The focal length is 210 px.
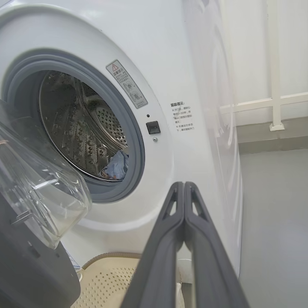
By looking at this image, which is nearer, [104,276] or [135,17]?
[135,17]

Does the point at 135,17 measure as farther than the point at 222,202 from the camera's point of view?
No

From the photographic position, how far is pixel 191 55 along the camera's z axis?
267 millimetres

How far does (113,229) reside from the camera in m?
0.522

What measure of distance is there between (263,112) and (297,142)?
0.231 metres

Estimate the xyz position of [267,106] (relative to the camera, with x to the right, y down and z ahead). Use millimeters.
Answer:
(547, -230, 952)

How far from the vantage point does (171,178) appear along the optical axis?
0.380 m

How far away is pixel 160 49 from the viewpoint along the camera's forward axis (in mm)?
274

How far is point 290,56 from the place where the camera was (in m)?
0.866

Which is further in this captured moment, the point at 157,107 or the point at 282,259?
the point at 282,259

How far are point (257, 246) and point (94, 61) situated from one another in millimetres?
613

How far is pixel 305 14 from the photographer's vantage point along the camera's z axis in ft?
2.549

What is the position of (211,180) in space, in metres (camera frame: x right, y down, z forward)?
(0.095, 0.046, 0.341)

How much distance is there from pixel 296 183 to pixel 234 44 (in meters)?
0.667

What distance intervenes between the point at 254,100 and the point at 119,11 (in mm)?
904

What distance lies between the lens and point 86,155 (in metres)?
0.657

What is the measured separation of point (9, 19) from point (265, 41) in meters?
0.939

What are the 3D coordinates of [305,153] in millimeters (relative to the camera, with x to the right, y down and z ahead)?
(668, -2, 850)

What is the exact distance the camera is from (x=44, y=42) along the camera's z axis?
1.156 ft

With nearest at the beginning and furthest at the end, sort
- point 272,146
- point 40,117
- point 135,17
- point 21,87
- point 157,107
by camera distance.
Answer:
point 135,17 < point 157,107 < point 21,87 < point 40,117 < point 272,146

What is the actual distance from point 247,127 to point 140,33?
96.5 centimetres

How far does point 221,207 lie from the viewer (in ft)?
1.183

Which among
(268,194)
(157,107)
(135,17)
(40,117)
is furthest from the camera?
(268,194)
